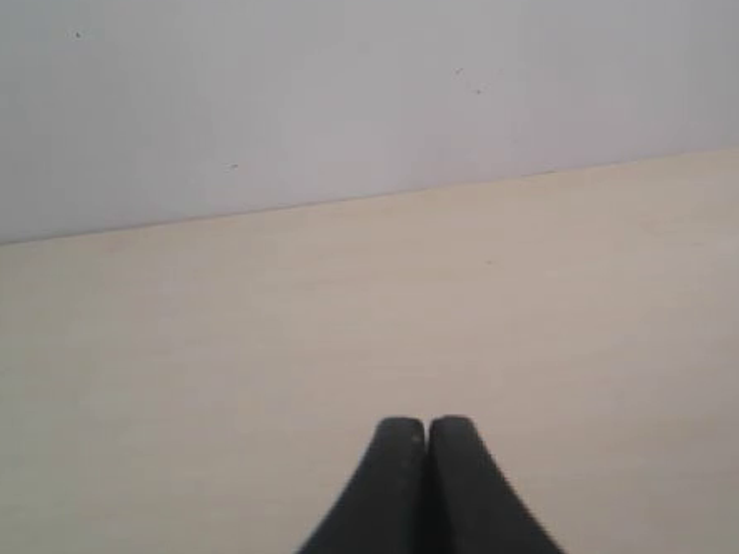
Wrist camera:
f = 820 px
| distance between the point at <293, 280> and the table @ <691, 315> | 267 millimetres |
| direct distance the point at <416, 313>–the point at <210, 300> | 151 millimetres |
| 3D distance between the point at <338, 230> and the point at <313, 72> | 123 millimetres |
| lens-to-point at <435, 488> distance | 97 millimetres |
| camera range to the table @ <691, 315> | 475 millimetres |
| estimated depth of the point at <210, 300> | 578 millimetres |
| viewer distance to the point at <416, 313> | 521 millimetres |
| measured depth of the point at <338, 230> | 644 millimetres |
